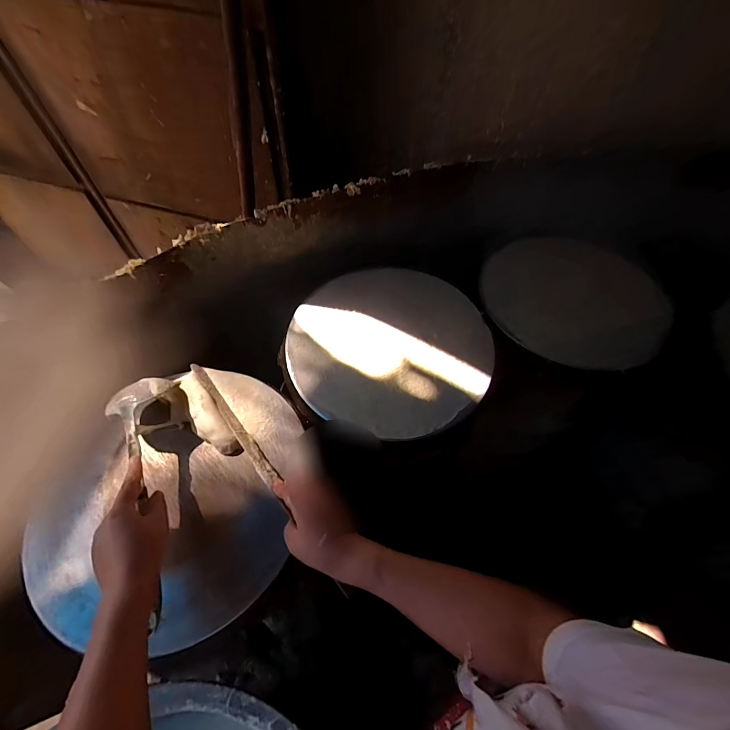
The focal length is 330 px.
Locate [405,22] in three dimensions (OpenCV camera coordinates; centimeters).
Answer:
(10.1, -85.9, 84.0)

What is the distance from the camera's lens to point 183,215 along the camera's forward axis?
115.0 cm

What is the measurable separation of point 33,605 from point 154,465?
194mm

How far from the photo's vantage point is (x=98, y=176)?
3.591 feet

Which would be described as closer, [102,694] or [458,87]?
[102,694]

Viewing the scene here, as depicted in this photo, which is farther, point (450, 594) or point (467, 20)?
point (467, 20)

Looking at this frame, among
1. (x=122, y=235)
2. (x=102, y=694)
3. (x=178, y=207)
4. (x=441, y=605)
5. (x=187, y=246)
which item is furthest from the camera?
(x=122, y=235)

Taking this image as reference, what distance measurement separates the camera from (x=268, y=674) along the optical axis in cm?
100.9

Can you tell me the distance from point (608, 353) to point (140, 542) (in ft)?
2.464

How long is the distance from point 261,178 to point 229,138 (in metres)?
0.120

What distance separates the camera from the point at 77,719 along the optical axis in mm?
249

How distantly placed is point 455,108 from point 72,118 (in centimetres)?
107.3

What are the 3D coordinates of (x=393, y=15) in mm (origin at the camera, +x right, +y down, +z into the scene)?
(71, -879, 842)

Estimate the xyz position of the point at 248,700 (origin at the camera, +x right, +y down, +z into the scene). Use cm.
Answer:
(-15.8, 45.4, 45.2)

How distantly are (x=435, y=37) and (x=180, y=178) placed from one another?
790mm

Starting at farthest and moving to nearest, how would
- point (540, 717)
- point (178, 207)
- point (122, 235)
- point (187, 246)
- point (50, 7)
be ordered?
point (122, 235) → point (178, 207) → point (50, 7) → point (187, 246) → point (540, 717)

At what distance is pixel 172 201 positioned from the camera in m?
1.096

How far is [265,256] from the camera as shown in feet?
2.270

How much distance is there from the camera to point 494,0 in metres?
0.737

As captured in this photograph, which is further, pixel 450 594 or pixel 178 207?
pixel 178 207

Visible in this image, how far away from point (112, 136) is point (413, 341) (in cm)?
106.7

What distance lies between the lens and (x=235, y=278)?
681 mm

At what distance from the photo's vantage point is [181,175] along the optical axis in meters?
1.002
